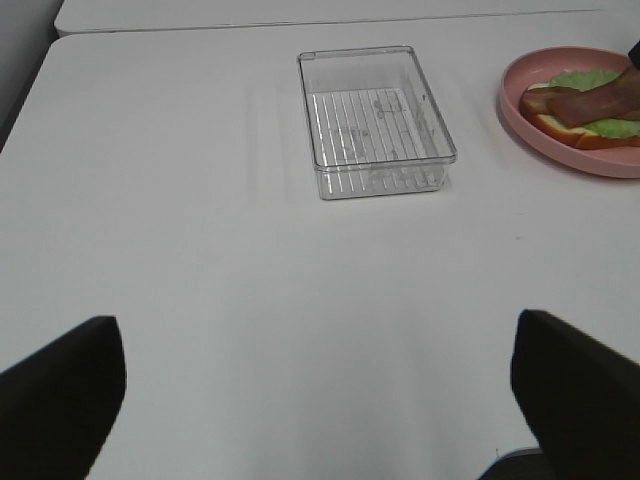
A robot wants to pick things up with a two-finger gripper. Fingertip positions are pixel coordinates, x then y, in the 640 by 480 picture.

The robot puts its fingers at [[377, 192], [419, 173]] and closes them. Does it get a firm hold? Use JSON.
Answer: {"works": false, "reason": "finger_hits_object"}

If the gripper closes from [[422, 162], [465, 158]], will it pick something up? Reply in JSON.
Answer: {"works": false, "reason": "off_balance"}

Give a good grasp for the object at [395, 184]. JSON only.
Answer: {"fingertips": [[405, 120], [444, 116]]}

